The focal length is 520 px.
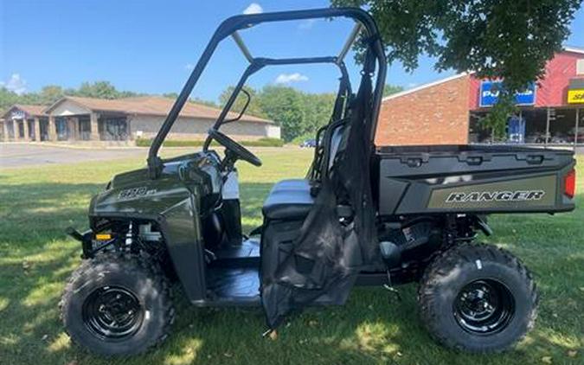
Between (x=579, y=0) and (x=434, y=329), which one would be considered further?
(x=579, y=0)

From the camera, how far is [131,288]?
278cm

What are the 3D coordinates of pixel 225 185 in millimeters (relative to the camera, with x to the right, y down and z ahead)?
(-475, 22, 3678)

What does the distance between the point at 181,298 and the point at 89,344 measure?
2.98 ft

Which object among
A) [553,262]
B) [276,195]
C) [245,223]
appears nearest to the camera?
[276,195]

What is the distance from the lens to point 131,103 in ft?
148

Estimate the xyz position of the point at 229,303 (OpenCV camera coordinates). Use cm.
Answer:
(-34, 66, 280)

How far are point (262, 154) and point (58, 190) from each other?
18.1 metres

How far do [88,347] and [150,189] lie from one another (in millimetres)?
910

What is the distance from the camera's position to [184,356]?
2826 millimetres

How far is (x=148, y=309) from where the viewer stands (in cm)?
280

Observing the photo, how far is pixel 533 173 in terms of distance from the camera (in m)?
2.72

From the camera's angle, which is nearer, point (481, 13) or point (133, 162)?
point (481, 13)

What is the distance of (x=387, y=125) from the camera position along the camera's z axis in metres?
26.3

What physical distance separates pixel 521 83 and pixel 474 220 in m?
2.56

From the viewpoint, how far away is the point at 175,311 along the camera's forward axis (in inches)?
116

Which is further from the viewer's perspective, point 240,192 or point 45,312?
point 240,192

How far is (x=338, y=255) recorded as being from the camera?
271cm

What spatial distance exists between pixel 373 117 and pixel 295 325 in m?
1.40

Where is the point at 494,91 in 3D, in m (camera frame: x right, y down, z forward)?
(2.30, -1.04, 5.86)

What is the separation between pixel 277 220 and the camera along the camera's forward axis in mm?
2828

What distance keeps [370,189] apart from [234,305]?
3.18 feet

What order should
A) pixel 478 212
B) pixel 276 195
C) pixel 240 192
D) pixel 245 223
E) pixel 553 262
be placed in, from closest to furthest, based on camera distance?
pixel 478 212 < pixel 276 195 < pixel 553 262 < pixel 245 223 < pixel 240 192
